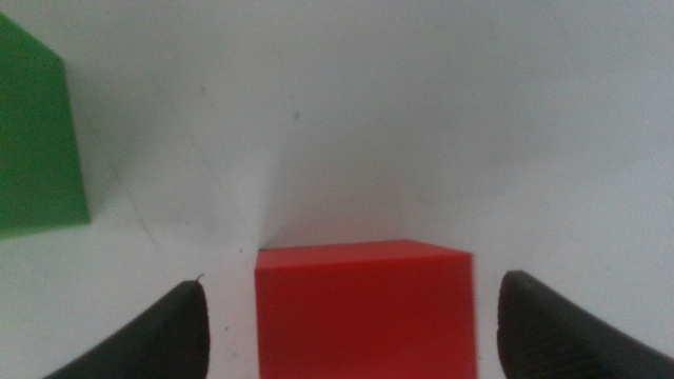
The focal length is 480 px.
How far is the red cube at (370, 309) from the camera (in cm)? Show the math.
Physical size ≈ 5.3 cm
Edge pixels: (257, 309), (474, 309)
Size in pixels = 474 − 257 = 217 px
Distance = focal length × physical size / size in pixels = 480 × 5.3 / 217 = 11.7 cm
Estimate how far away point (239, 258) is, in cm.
15.6
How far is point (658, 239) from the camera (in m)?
0.18
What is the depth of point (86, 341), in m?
0.15
